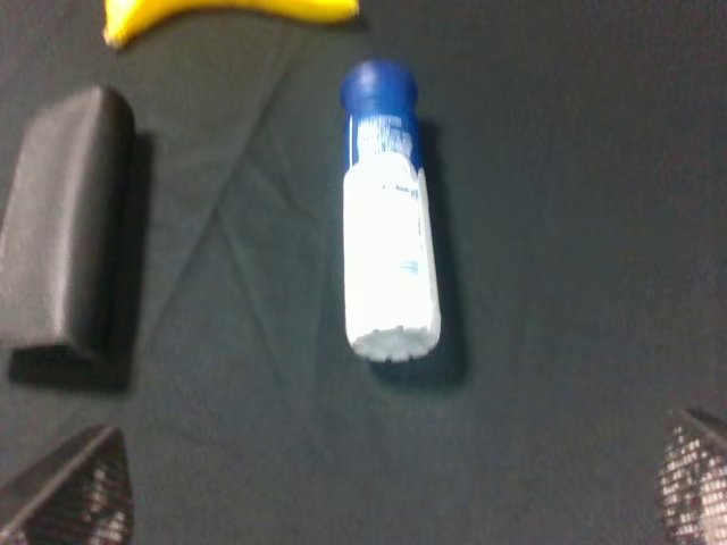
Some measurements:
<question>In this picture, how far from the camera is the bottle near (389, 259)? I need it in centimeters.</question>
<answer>36.3 cm.</answer>
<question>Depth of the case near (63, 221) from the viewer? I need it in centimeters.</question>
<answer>39.1 cm.</answer>
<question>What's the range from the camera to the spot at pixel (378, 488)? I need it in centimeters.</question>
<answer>35.8 cm.</answer>
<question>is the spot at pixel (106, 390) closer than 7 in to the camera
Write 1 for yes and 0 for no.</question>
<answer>0</answer>
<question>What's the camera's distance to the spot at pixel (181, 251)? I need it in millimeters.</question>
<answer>434 mm.</answer>
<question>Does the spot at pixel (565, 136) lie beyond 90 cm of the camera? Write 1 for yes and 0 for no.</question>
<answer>0</answer>
